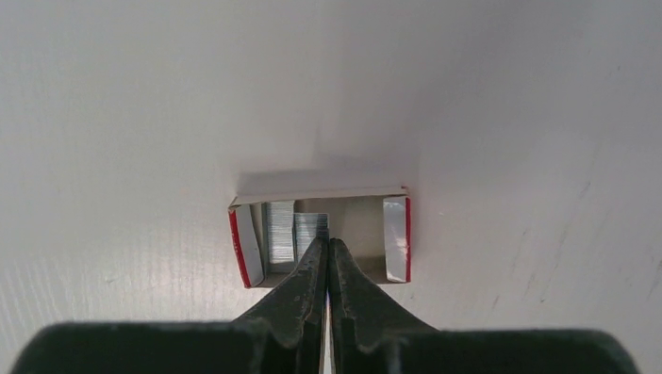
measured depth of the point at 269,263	169 mm
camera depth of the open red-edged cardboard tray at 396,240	153 mm
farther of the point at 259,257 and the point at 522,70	the point at 259,257
